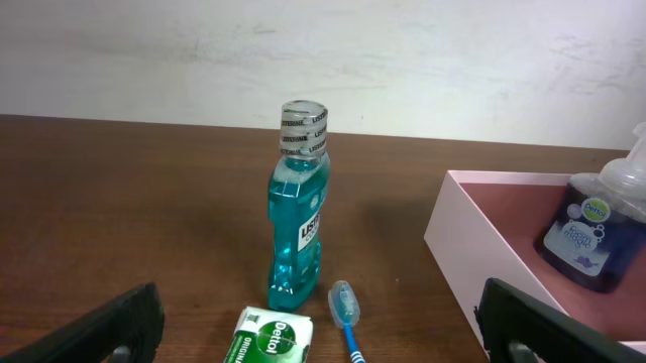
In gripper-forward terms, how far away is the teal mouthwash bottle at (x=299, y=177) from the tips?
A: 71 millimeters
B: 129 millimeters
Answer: B
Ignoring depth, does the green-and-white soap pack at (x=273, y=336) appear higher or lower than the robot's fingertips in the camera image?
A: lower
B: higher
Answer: A
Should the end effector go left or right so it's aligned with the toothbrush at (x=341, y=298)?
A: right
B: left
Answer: A
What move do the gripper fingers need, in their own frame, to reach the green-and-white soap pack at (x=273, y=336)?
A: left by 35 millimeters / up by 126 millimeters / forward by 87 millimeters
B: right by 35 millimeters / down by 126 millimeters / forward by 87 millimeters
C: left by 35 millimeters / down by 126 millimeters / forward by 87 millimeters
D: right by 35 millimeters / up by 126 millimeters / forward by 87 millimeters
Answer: C
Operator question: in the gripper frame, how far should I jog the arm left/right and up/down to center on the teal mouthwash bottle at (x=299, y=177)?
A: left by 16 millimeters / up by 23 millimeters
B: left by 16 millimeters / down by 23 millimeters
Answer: B
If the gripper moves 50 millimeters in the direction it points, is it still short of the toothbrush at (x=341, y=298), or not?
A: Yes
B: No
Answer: A
